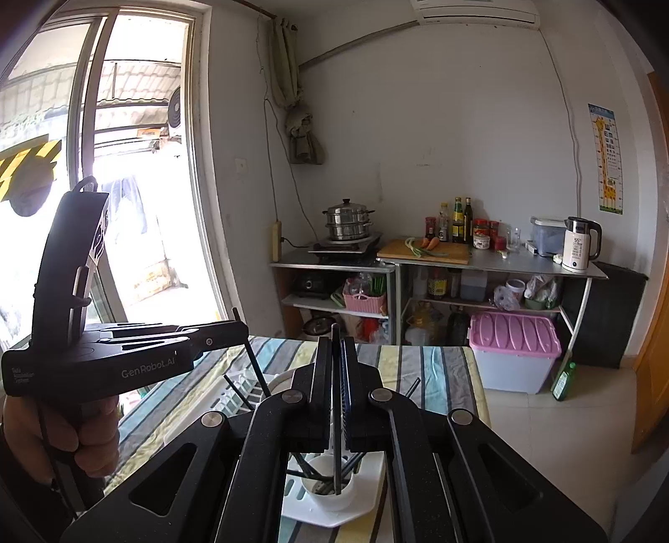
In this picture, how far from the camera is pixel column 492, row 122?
Roughly 41.8 in
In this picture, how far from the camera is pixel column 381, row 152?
Roughly 57.0 in
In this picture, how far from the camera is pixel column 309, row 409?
Roughly 3.0 in
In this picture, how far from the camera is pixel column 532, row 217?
Roughly 42.8 in
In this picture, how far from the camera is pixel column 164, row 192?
Roughly 95.7 in
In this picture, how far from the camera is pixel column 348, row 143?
Roughly 59.5 in
